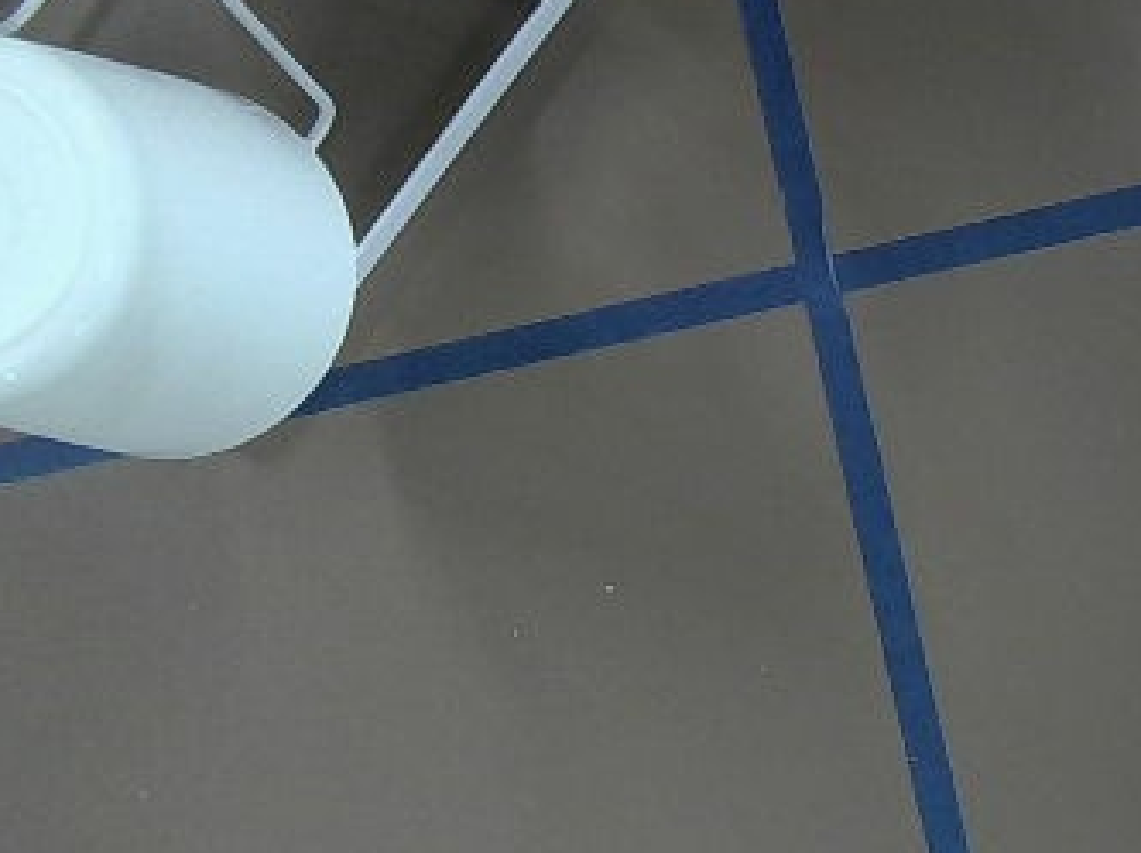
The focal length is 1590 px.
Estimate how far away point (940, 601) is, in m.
0.39
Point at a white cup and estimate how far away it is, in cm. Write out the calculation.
Position in the image: (39, 238)
Edges: (19, 430), (106, 63)
Size in pixels = √((106 - 19)² + (430 - 63)²) = 377 px
Physical size ≈ 6.0 cm
Depth = focal length · physical size / size in pixels = 1590 · 6.0 / 377 = 25.3 cm
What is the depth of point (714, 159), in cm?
39.7
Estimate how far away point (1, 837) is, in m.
0.40
